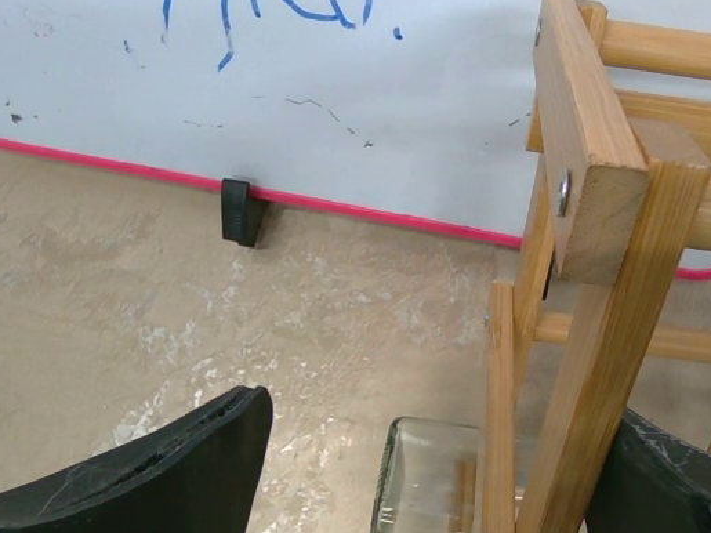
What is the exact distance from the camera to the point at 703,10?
0.203 m

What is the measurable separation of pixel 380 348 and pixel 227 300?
0.086 meters

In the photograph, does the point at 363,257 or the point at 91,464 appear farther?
the point at 363,257

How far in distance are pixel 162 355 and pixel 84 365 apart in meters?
0.040

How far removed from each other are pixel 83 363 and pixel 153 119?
133 millimetres

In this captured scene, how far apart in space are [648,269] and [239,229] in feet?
0.798

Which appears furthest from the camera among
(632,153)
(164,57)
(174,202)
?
(174,202)

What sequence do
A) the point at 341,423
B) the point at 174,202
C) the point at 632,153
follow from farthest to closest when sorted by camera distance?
the point at 174,202 → the point at 341,423 → the point at 632,153

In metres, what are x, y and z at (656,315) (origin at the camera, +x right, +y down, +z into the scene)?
(0.049, 0.008, 0.090)

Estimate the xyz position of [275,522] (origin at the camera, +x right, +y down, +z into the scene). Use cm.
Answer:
(-3.9, 12.9, 30.0)

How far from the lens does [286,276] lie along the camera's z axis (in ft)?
1.075

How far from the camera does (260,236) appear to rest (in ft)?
1.098

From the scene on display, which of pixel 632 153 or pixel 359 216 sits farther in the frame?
pixel 359 216

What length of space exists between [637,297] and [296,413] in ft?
0.804

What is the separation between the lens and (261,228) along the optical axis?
0.335 meters

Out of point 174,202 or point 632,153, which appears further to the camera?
point 174,202

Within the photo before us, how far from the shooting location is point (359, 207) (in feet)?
0.979

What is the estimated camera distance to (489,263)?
0.315 metres

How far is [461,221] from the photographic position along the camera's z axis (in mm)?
286

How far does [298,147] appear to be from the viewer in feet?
0.945

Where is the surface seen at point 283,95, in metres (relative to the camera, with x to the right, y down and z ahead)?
(-0.030, -0.075, 0.275)

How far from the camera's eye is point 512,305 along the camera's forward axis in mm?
229

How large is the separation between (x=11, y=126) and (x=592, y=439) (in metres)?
0.327
